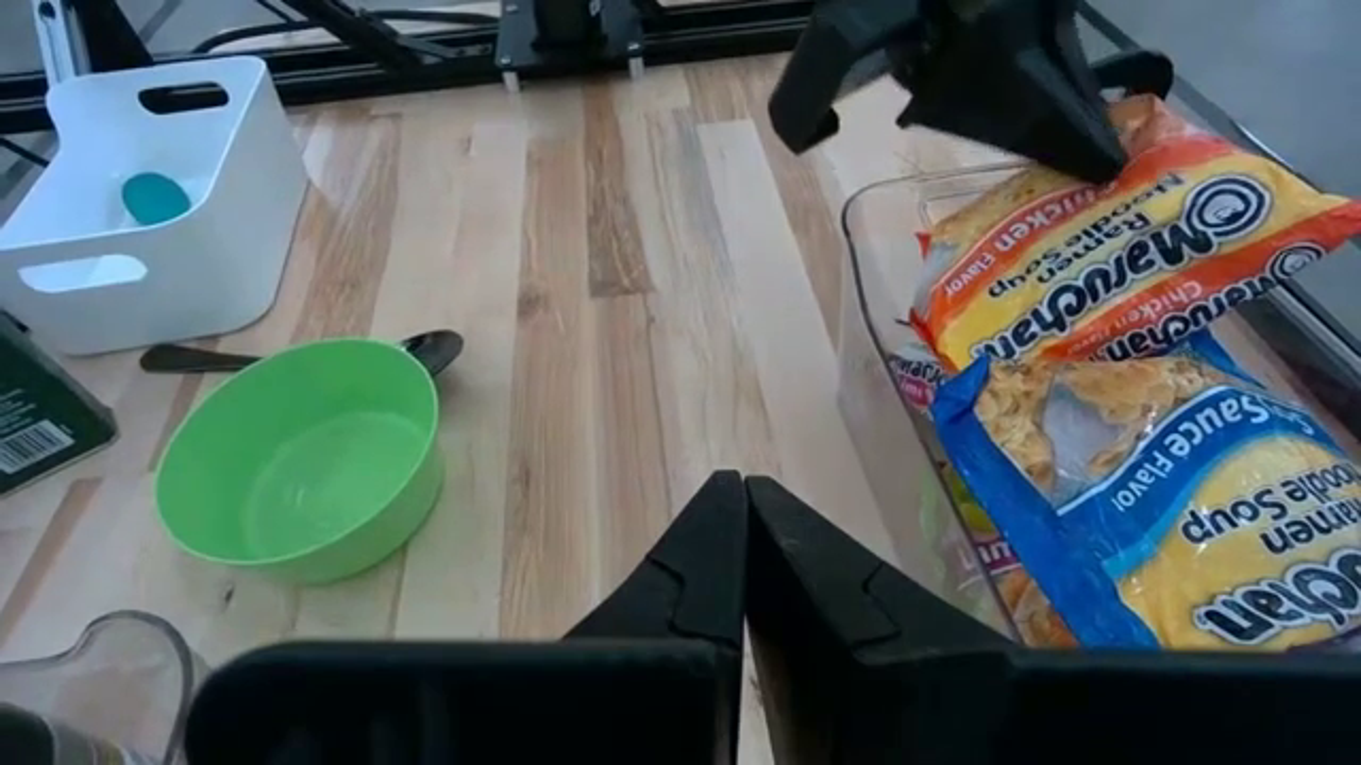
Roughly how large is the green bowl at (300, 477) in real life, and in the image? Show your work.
True size ≈ 11.9 cm
Opposite edges: (162, 462), (441, 462)
Apparent size = 441 - 162 = 279 px
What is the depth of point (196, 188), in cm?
50.3
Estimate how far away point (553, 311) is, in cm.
40.9
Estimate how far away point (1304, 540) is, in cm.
18.1
